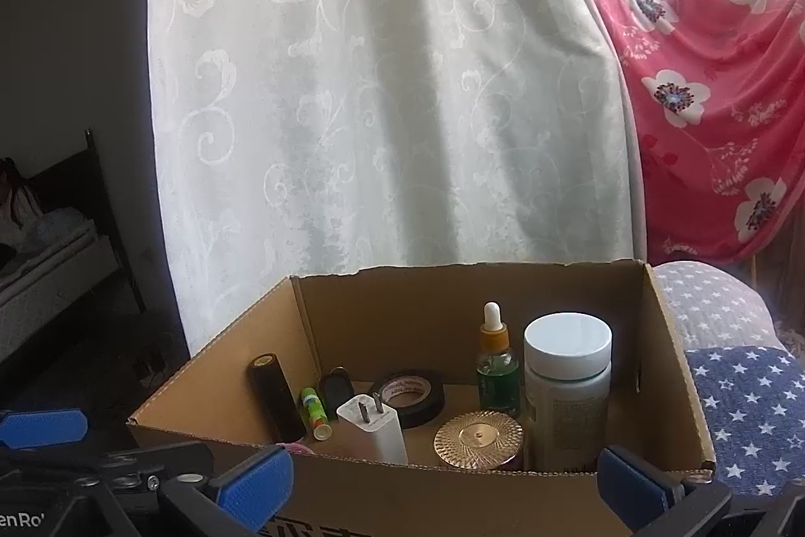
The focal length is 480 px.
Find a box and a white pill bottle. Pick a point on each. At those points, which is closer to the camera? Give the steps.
Box: pixel (423, 521), depth ≈ 19.7 cm
White pill bottle: pixel (565, 345), depth ≈ 25.0 cm
Depths: 19.7 < 25.0
Answer: box
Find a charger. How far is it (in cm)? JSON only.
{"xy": [370, 426], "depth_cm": 30.0}
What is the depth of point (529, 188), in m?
1.078
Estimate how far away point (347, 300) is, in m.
0.398
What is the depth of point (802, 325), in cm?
109.8
